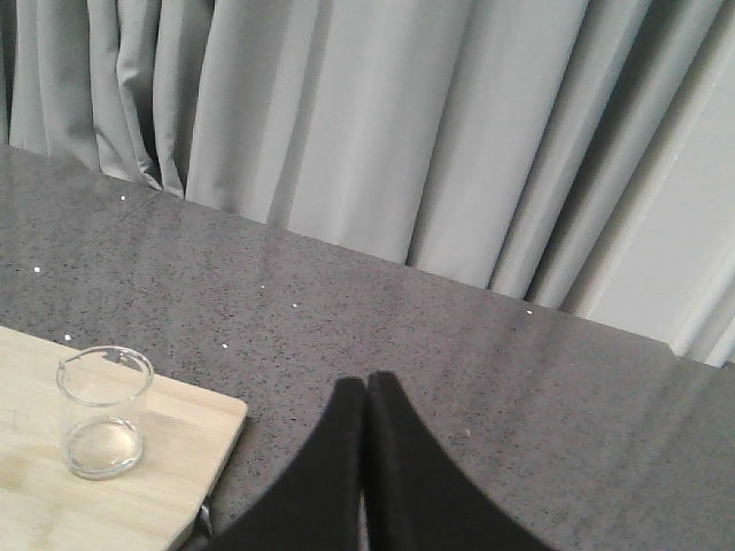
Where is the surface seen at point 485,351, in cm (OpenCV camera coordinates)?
(12.0, 9.3, 59.5)

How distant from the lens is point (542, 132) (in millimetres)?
635

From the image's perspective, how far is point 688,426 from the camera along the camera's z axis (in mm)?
577

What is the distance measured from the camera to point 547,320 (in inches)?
27.36

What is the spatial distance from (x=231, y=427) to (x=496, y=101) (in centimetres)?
45.3

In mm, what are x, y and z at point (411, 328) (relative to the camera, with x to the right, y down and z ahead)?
(42, 69, 594)

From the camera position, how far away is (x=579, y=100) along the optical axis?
620 millimetres

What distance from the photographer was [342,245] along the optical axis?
0.72 m

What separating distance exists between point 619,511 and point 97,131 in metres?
0.69

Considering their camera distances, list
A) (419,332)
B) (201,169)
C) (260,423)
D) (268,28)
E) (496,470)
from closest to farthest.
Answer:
(260,423)
(496,470)
(419,332)
(268,28)
(201,169)

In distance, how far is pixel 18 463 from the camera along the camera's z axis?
0.32m

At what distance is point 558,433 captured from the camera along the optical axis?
19.98 inches

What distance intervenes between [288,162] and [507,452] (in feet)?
1.41

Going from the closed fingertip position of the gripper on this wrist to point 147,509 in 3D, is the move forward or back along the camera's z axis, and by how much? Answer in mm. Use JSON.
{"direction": "forward", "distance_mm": 200}

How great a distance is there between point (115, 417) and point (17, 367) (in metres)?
0.09

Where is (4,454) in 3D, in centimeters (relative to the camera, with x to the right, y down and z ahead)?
(-21.0, 10.9, 32.4)

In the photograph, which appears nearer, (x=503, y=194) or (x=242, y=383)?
(x=242, y=383)

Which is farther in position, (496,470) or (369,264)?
(369,264)

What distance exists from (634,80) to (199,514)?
0.60 m

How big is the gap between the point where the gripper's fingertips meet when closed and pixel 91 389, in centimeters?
30.4

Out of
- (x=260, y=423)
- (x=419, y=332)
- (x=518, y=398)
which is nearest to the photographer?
(x=260, y=423)

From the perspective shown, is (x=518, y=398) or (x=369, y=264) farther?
(x=369, y=264)

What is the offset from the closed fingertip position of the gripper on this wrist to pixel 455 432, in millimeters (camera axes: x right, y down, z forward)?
(69, 109, 354)

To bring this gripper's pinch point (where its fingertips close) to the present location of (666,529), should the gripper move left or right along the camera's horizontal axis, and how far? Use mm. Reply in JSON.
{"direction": "right", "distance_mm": 228}

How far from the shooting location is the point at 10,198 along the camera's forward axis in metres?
0.60

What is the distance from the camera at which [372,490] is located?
3.77 inches

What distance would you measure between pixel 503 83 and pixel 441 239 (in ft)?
0.66
